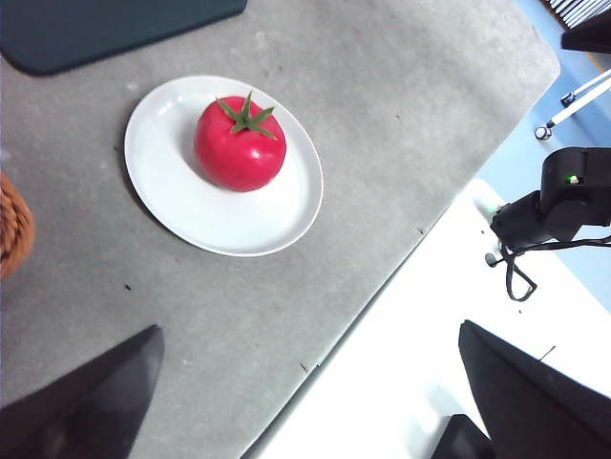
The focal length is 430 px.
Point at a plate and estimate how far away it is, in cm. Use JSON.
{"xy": [260, 222], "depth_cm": 41.1}
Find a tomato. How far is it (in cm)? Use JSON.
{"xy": [241, 142], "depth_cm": 35.6}
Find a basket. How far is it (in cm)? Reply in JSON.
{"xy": [17, 229], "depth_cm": 26.1}
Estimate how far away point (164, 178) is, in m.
0.383
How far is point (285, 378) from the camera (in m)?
0.368
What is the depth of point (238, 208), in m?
0.406
